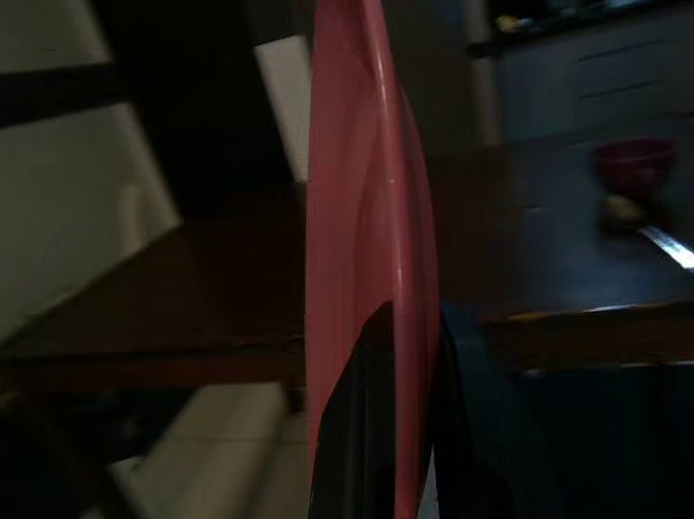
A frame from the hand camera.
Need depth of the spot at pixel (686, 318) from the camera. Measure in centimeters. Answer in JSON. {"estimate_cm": 37.5}
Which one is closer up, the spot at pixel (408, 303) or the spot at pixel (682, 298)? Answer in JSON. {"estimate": "spot at pixel (408, 303)"}
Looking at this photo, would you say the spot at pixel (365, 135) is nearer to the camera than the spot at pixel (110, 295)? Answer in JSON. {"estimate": true}
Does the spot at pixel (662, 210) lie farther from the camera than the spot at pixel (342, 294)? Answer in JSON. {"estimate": true}
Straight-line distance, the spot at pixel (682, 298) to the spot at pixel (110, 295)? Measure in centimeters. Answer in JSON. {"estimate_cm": 81.4}
